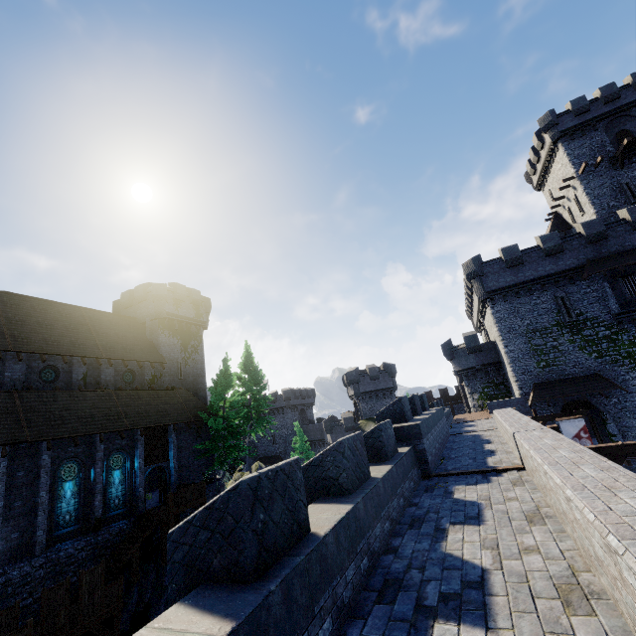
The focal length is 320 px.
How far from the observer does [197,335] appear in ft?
121

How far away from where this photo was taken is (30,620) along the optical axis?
452 inches

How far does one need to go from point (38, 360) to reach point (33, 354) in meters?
0.51

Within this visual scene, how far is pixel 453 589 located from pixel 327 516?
191cm

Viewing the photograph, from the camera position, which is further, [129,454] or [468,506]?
[129,454]

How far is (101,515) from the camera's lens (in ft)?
67.7

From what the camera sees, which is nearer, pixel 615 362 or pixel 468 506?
pixel 468 506

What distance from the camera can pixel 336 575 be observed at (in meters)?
4.15

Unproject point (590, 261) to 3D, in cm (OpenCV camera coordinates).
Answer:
(2212, -455, 2578)

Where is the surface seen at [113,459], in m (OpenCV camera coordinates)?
(-14.31, 9.92, 22.28)

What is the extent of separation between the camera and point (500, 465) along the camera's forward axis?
10.3m

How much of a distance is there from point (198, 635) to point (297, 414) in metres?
58.4

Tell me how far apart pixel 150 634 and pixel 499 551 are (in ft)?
16.8

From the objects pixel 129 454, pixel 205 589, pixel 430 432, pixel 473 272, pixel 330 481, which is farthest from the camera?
pixel 473 272

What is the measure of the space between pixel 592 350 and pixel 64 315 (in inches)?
1695

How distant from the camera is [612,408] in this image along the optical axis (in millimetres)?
23906

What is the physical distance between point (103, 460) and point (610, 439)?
121 ft

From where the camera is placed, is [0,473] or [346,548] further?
[0,473]

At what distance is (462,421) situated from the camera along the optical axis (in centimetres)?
2511

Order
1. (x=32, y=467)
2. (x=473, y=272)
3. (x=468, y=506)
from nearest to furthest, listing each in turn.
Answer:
(x=468, y=506), (x=32, y=467), (x=473, y=272)

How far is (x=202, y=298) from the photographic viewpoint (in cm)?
3850

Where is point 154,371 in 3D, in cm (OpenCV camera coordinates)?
(-1557, 506, 3028)

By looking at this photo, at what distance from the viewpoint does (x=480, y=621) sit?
3658 mm
